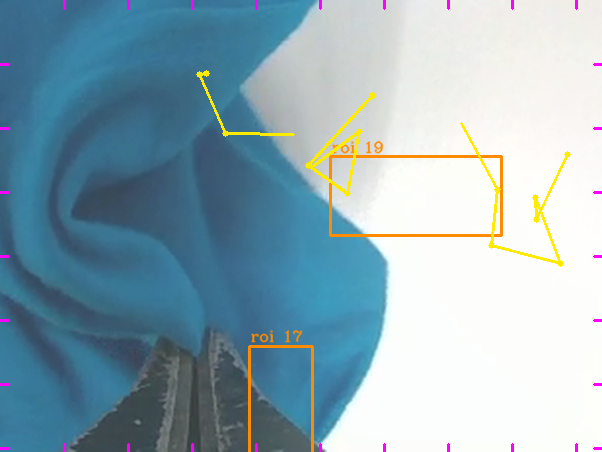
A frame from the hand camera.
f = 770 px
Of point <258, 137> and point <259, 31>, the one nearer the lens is point <259, 31>.
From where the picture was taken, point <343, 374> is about 17.9 cm away.
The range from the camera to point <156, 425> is 9.2 cm.
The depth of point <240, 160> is 18.3 cm.
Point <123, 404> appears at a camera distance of 10.1 cm.
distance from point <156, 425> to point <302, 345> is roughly 8.6 cm
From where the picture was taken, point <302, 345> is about 17.6 cm away.
